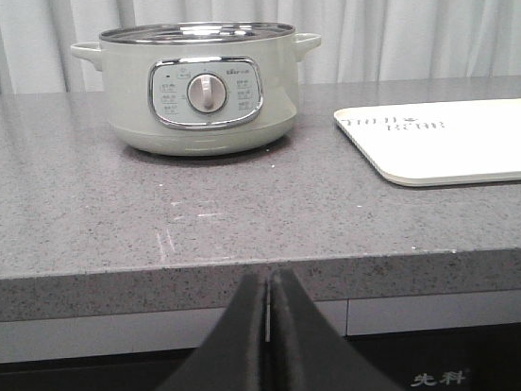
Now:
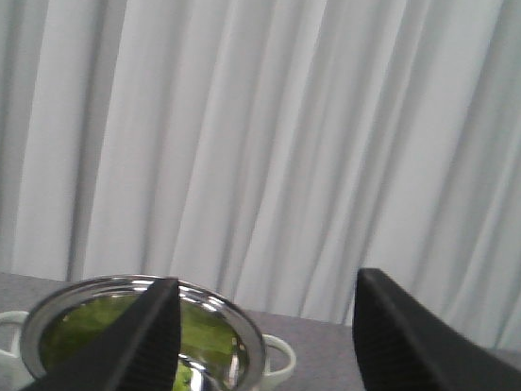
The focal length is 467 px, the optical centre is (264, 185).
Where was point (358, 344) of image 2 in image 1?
on the gripper
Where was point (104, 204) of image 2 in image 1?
[138, 11]
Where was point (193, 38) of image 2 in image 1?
out of view
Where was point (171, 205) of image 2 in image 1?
[196, 2]
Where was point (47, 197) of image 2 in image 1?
[90, 16]
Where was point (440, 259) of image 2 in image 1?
out of view
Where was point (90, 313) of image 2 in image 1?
hidden
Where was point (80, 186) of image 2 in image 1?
[114, 1]
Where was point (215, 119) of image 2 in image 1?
out of view
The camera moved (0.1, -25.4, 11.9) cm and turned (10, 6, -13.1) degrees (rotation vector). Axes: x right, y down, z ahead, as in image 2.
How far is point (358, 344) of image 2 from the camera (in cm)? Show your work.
Match in image 1: it moves with the camera, so can't triangulate
Depth ~ 11.7 cm
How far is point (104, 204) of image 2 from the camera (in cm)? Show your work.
Match in image 1: (138, 11)
Lens distortion: small
Without the rotation = (138, 11) rotated by (-10, -6, 13.1) degrees = (126, 66)
Disparity in y = 66 - 204 = -138 px
Pixels from centre = 66 - 185 = -119 px
Depth = (focal length * move down - pixels from centre * move ahead) / disparity = (467 * (-25.4) - (-119) * 11.9) / (-138) = (-11861.8 - (-1416.1)) / (-138) = -10445.7 / (-138) = 75.7 cm
